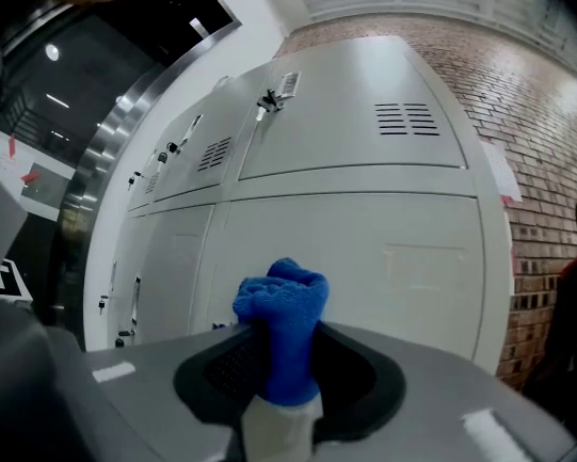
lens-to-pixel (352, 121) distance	16.1 cm
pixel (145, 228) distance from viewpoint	30.7 cm
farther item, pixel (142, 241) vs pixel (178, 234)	Pixel (142, 241)
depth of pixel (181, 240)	22.0 cm
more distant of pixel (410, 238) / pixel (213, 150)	Pixel (213, 150)
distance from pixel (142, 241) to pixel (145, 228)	3.1 cm
